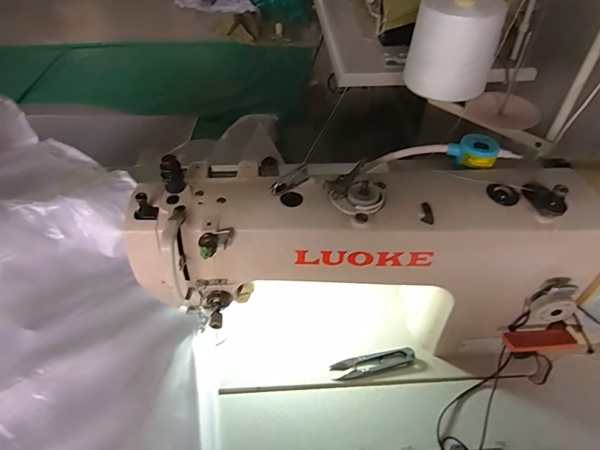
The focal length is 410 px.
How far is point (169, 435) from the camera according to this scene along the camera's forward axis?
0.438 m

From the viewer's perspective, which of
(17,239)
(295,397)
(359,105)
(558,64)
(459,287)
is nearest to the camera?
(459,287)

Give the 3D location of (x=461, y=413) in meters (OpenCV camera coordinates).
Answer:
(0.181, 0.210, 0.468)

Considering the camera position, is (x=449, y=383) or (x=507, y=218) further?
(x=449, y=383)

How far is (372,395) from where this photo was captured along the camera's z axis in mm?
481

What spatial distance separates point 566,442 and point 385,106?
1.915 metres

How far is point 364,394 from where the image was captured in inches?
18.95

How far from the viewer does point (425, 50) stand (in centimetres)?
72.3

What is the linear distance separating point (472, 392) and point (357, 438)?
14.5cm

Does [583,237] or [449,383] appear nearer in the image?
[583,237]

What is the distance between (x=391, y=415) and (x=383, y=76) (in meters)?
0.864

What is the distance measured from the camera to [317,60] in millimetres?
2368

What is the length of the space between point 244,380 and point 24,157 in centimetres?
60.8

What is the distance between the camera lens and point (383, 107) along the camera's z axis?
215.7cm

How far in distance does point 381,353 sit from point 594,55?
0.543 m

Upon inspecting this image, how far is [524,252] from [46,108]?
7.858ft

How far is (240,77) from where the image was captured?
2.578 meters

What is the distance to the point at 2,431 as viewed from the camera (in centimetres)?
41.5

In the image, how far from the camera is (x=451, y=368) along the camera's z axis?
1.658 feet

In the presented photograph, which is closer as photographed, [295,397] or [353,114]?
[295,397]

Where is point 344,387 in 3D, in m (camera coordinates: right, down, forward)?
(0.053, 0.189, 0.488)

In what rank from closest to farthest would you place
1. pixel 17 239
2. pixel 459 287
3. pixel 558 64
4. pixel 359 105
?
pixel 459 287, pixel 17 239, pixel 558 64, pixel 359 105

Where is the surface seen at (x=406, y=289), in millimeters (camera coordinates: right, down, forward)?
(149, 89, 576)
